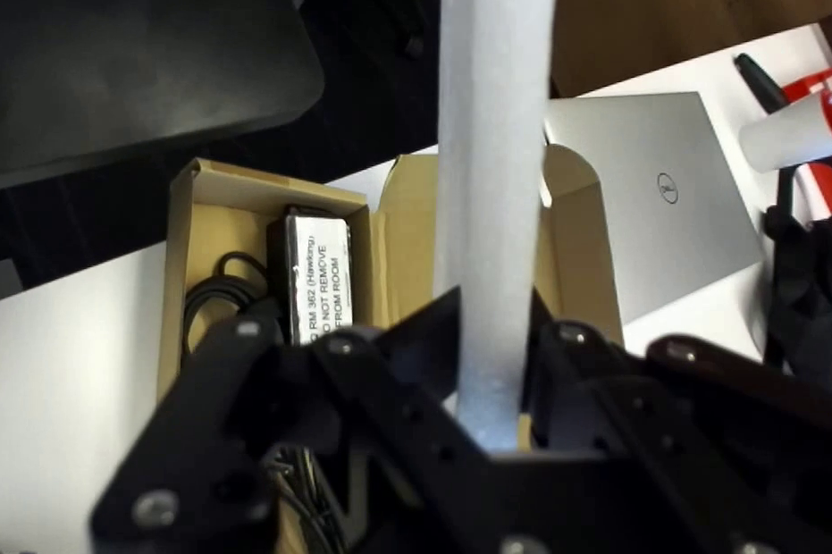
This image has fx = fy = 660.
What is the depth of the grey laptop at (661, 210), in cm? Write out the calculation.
Actual size ~ 23.8 cm
Endpoints: (615, 97), (694, 290)
Size in the image = sqrt((694 - 615)**2 + (290 - 97)**2) = 209 px
Depth = focal length * actual size / size in the image = 660 * 23.8 / 209 = 75.2 cm
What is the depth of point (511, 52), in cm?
11.1
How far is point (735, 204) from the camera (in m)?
0.862
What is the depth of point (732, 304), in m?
0.799
